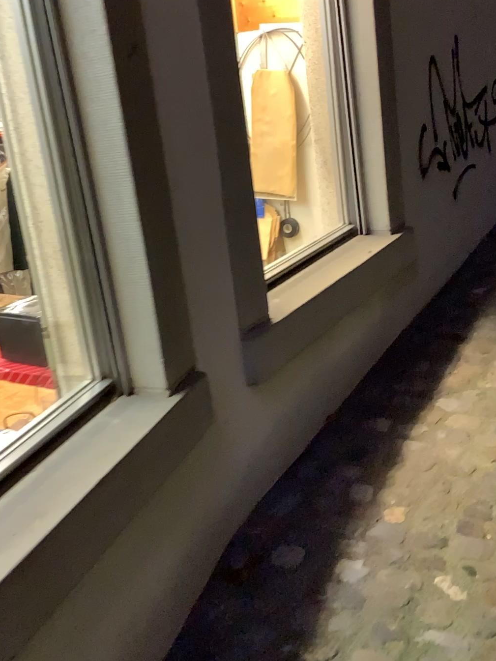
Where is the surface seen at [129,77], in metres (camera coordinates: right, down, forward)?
(-0.25, -0.53, 1.59)

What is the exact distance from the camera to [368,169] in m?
2.83

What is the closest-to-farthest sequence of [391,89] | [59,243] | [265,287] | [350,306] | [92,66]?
1. [92,66]
2. [59,243]
3. [265,287]
4. [350,306]
5. [391,89]

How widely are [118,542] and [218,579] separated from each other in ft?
1.53

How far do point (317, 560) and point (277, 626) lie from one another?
0.73ft

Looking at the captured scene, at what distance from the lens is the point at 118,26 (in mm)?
1534

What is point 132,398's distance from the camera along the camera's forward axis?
177 cm

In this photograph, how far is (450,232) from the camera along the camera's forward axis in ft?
11.3

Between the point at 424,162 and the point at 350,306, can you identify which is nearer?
the point at 350,306

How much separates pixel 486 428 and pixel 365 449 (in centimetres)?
36

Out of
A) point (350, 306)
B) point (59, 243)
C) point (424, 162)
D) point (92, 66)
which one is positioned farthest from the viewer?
point (424, 162)

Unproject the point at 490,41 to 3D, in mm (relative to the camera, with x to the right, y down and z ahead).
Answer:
(1210, -1440, 3855)

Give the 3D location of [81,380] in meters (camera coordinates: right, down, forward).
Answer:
(-0.39, 0.12, 1.85)

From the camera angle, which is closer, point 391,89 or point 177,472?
point 177,472

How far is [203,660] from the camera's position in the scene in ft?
5.66

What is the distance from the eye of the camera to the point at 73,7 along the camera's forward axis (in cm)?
148

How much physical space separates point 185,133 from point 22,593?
1.05m

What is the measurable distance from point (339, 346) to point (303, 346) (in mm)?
268

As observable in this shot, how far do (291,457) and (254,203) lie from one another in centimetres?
76

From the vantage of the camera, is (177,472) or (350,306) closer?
(177,472)

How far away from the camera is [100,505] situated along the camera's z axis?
1.45 m

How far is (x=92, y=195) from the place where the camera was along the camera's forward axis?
1.64 m

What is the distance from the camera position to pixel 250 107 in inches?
89.1
